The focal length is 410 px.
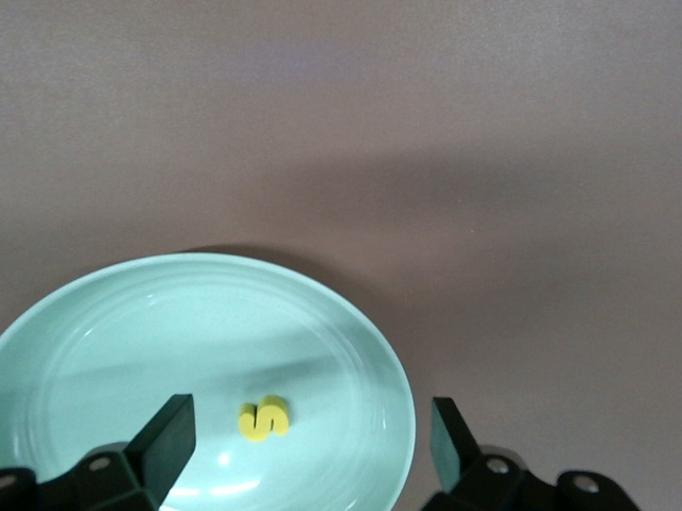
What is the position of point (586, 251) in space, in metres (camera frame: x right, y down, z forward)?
(0.128, -0.003, 0.216)

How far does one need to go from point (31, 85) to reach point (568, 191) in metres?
0.241

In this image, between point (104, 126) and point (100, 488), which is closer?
point (100, 488)

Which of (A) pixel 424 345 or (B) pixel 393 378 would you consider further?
(A) pixel 424 345

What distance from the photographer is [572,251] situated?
215 millimetres

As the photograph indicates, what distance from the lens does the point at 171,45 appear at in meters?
0.163

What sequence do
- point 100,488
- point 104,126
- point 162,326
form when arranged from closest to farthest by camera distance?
point 100,488 → point 104,126 → point 162,326

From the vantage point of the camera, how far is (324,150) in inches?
7.19

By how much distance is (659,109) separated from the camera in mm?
200

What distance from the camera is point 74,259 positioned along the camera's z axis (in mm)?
181

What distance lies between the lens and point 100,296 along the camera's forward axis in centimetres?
17.6

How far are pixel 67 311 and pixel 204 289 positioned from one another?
5.5 cm

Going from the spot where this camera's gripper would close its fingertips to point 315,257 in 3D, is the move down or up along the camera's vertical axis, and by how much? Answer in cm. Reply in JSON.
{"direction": "up", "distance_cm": 6.0}

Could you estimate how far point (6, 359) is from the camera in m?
0.166

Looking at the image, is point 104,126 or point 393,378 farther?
point 393,378

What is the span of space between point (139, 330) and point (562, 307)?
0.711 ft

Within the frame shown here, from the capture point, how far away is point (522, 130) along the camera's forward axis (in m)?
0.193

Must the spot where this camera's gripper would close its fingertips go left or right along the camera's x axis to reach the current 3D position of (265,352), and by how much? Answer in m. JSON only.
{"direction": "left", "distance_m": 0.027}

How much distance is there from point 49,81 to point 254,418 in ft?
0.563

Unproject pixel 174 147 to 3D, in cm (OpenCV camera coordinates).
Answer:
(-7.2, -4.6, 17.4)

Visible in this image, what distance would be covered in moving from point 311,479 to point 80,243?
168 millimetres

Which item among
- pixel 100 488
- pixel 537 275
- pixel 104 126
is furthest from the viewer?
pixel 537 275

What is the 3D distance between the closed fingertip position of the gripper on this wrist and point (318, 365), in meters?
0.043

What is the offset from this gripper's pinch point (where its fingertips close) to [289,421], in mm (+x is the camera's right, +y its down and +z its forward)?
(-17, 26, 50)

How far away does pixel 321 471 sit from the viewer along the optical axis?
0.224 metres

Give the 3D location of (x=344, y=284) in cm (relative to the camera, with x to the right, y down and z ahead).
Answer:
(0.1, 1.3, 20.2)
